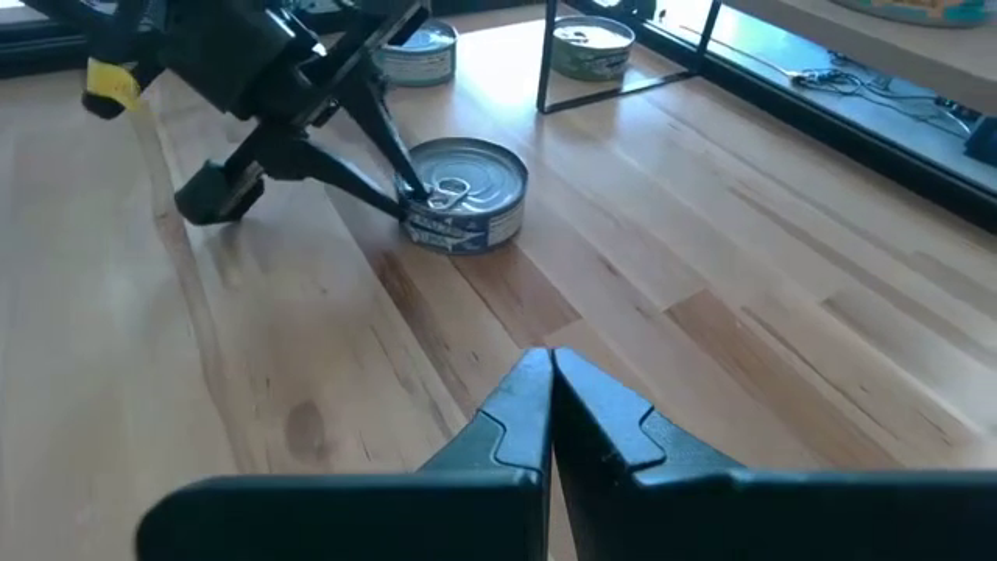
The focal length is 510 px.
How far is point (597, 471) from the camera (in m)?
0.071
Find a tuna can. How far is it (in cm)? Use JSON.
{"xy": [458, 223], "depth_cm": 30.2}
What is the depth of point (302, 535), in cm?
3.6
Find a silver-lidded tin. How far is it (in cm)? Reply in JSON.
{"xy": [416, 64], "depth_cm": 45.7}
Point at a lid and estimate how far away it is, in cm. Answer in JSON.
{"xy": [472, 172], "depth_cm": 33.1}
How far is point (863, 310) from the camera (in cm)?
30.7
